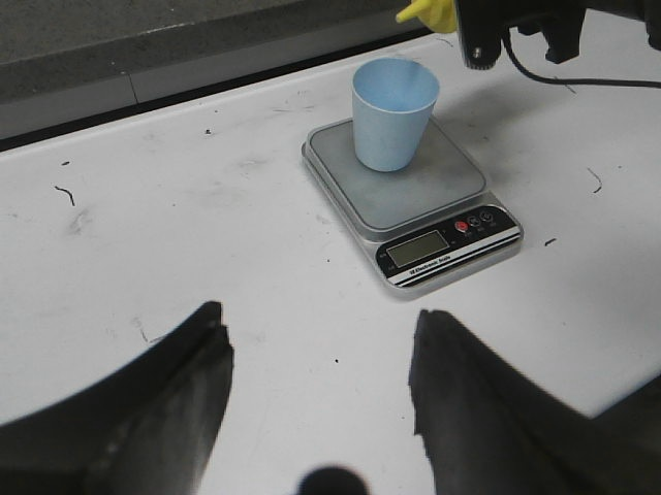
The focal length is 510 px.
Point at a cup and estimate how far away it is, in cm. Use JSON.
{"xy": [396, 90], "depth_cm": 47.3}
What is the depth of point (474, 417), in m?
0.088
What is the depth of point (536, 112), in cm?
60.8
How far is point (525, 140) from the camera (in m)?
0.577
